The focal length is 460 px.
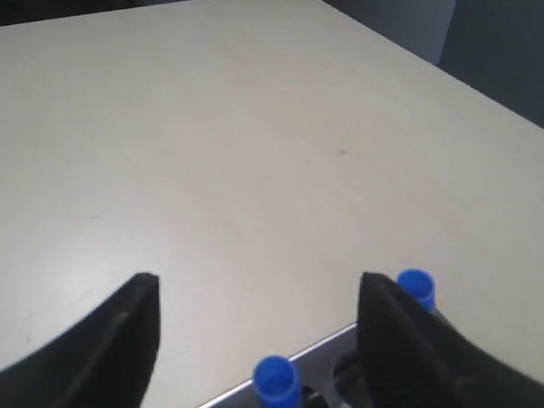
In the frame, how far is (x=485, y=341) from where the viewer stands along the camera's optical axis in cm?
26.8

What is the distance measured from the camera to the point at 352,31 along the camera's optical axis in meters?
0.59

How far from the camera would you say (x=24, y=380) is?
0.229 feet

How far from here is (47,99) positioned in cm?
43.8

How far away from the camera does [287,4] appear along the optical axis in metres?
0.66

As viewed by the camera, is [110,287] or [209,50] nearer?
[110,287]

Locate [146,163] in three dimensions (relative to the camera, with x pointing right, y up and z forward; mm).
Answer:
(-103, 33, 372)

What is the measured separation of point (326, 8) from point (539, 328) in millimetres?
515

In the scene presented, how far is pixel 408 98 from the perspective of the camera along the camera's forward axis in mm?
464

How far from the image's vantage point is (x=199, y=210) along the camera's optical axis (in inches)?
13.15

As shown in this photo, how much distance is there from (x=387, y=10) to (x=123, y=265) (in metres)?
0.94

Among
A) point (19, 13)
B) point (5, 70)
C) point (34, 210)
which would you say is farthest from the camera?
point (19, 13)

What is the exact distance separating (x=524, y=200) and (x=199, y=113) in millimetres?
285

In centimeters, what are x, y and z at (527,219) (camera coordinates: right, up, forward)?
(18.7, -1.1, 34.2)

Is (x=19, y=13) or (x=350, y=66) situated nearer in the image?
(x=350, y=66)

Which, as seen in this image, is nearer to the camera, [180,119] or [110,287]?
[110,287]

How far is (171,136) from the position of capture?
0.40m

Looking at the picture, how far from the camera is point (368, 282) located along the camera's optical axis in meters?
0.11

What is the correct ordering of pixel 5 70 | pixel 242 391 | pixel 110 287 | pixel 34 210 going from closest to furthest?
pixel 242 391, pixel 110 287, pixel 34 210, pixel 5 70

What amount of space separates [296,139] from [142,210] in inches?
5.93

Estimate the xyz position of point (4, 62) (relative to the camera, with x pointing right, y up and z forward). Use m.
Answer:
(-0.291, 0.154, 0.490)

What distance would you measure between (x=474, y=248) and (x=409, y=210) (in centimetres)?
5.0

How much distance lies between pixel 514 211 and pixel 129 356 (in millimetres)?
329
